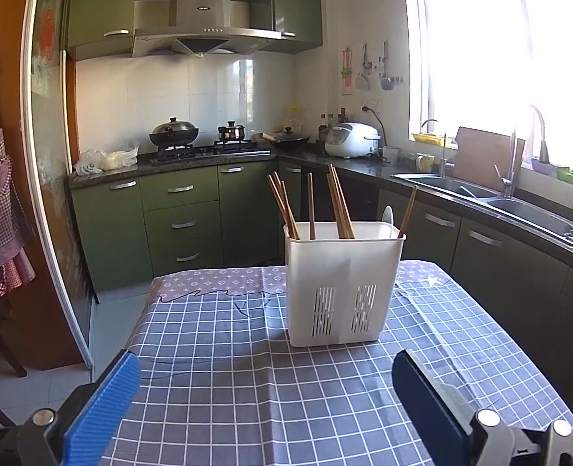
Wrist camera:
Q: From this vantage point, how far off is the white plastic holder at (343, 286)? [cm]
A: 36.2 centimetres
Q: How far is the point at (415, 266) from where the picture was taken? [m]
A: 0.630 metres
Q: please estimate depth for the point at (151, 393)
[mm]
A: 301 millimetres
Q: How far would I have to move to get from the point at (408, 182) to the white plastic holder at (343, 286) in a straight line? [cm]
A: 91.5 centimetres
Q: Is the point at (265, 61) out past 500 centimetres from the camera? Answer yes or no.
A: No
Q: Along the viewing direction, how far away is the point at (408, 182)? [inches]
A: 44.6 inches
